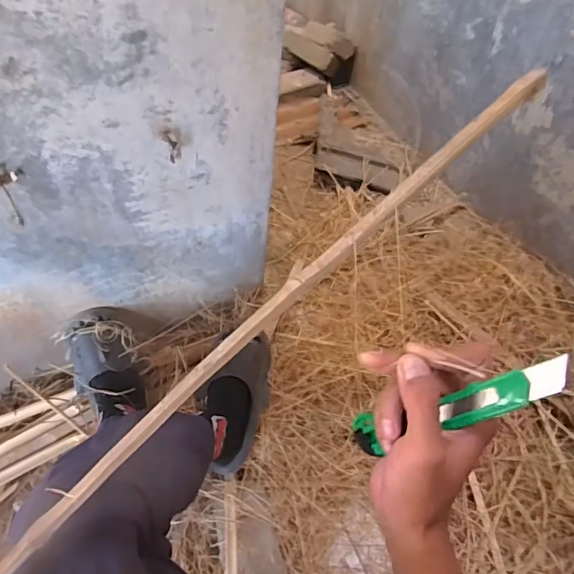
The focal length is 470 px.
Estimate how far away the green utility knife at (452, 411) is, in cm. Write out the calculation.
Edges: (354, 440), (567, 377)
True size across the view ≈ 14.7 cm
Apparent size = √((567 - 354)² + (440 - 377)²) = 222 px
Distance = focal length × true size / apparent size = 470 × 14.7 / 222 = 31.1 cm
